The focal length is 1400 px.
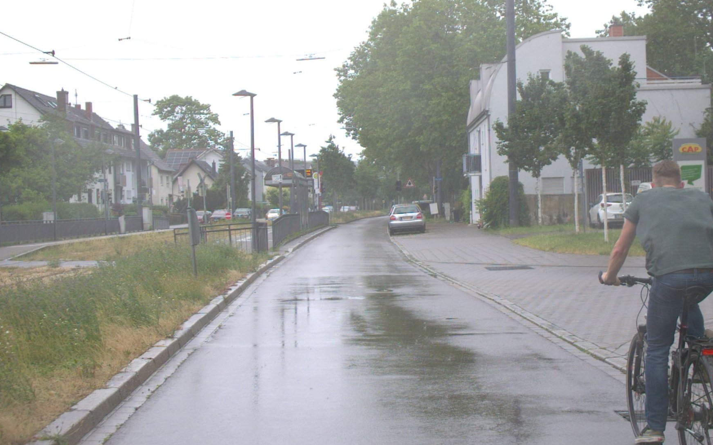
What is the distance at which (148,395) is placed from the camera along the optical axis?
11330 mm

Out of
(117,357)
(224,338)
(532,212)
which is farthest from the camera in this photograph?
(532,212)

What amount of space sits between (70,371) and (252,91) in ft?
91.3

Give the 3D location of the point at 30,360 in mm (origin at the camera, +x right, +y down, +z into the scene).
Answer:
(-2552, 1072, 10930)

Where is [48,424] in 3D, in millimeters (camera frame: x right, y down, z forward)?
(-1979, 1293, 8978)

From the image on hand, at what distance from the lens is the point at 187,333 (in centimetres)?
1473

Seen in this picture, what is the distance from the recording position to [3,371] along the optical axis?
960 cm

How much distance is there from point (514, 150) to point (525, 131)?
0.88 meters

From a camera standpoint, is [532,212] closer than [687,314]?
No

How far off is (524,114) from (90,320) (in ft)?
152

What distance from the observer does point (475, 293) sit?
896 inches

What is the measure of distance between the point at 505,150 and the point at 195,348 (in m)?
52.8

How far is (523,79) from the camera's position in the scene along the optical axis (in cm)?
6671

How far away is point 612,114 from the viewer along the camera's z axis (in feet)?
118

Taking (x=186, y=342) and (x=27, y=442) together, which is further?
(x=186, y=342)

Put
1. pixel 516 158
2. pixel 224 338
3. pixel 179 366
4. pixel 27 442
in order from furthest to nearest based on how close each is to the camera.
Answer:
pixel 516 158, pixel 224 338, pixel 179 366, pixel 27 442

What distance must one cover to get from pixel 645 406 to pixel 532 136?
167ft

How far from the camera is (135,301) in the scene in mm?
16094

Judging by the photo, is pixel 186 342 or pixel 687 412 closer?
pixel 687 412

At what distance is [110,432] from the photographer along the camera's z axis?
9.35m

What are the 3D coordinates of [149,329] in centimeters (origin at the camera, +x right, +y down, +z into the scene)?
(-224, 115, 1510)

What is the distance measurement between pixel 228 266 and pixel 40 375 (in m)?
15.4

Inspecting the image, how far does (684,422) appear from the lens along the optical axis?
744cm
